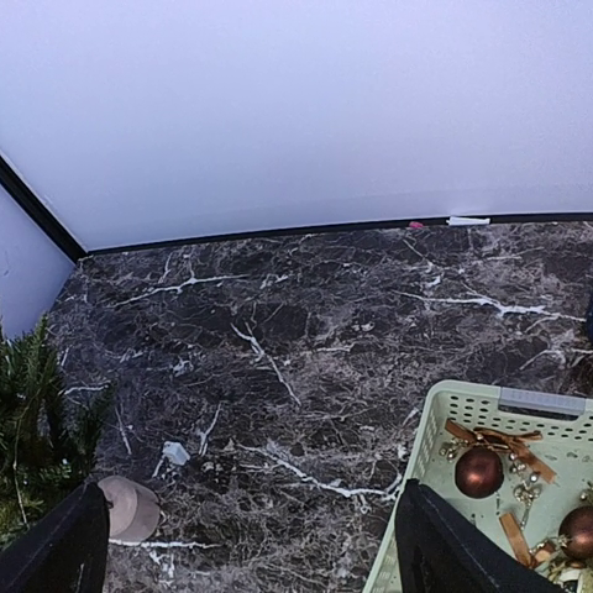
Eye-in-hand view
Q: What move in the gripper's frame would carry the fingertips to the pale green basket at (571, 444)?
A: Right 12.3 in, then down 7.0 in, then forward 6.4 in.
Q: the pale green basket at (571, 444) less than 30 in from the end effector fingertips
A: Yes.
